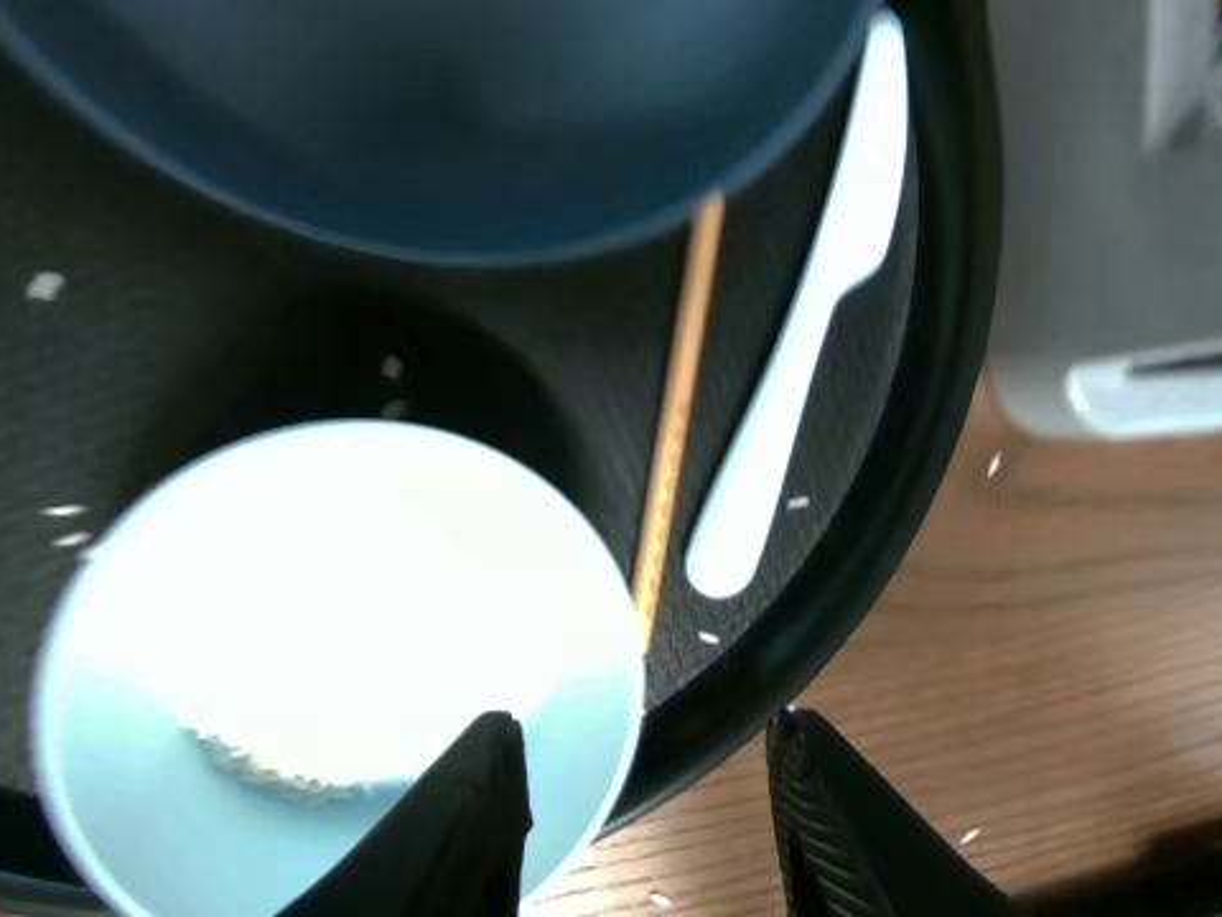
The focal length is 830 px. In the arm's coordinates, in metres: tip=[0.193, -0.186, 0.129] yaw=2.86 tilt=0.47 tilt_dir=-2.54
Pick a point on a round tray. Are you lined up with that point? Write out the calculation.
Round tray: at (24, 396)
Where the gripper would land: (503, 553)
Gap right in the picture ~ -0.107 m
Gap up in the picture ~ 0.038 m
Picture right, in the arm's axes = (cos(yaw), sin(yaw)) = (cos(2.86), sin(2.86)) = (-0.961, 0.278)
Picture up, in the arm's axes = (-sin(yaw), cos(yaw)) = (-0.278, -0.961)
Move = gap right * picture right + gap up * picture up = -0.107 * (-0.961, 0.278) + 0.038 * (-0.278, -0.961) = (0.092, -0.066) m
New position = tip + move = (0.193, -0.186) + (0.092, -0.066) = (0.285, -0.252) m
Length of the move = sqrt(0.092**2 + (-0.066)**2) = 0.113 m
Lined up (within 0.02 m)? 0.113 >= 0.02, so no
